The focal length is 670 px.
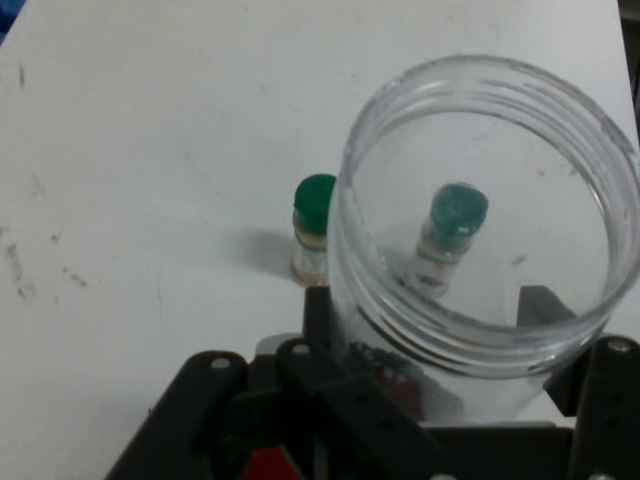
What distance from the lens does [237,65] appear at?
63.7cm

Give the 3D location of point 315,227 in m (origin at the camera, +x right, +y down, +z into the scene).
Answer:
(-0.003, -0.008, 0.443)

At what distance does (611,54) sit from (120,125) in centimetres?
47.8

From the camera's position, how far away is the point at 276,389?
139 millimetres

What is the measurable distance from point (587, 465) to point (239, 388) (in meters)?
0.07

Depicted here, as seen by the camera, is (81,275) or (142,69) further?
(142,69)

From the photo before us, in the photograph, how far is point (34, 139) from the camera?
1.898ft

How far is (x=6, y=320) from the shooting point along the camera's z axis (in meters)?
0.49

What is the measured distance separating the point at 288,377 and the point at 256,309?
371 mm

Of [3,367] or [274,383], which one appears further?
[3,367]

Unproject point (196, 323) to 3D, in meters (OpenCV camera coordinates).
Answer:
(-0.091, 0.062, 0.497)

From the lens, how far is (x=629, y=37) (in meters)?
1.30

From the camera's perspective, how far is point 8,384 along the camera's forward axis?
466 millimetres

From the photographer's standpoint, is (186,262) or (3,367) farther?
(186,262)

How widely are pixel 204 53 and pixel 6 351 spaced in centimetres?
32.5

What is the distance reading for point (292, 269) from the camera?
0.52 metres

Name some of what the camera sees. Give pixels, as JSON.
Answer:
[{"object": "jar", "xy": [486, 211]}]

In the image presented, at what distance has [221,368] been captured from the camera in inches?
5.50
